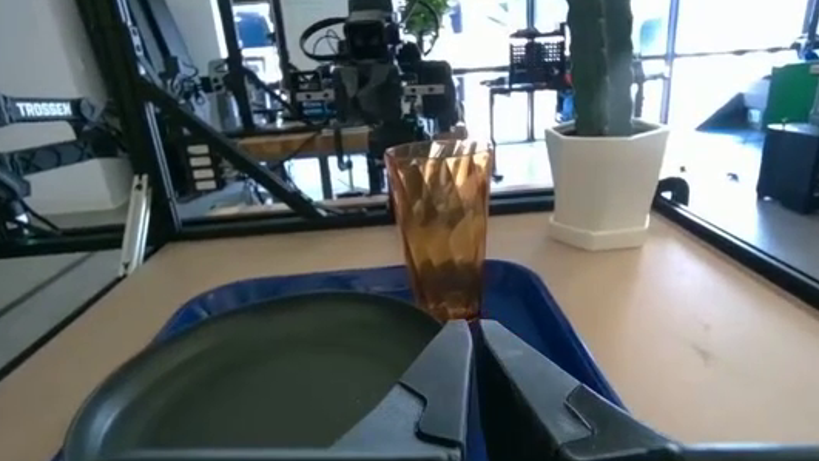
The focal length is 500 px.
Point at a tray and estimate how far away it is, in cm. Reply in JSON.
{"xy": [520, 306], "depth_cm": 50.5}
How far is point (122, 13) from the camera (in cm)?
65.6
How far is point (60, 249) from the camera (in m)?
0.78
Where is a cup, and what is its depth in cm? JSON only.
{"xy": [441, 167], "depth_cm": 43.1}
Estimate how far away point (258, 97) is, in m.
2.07
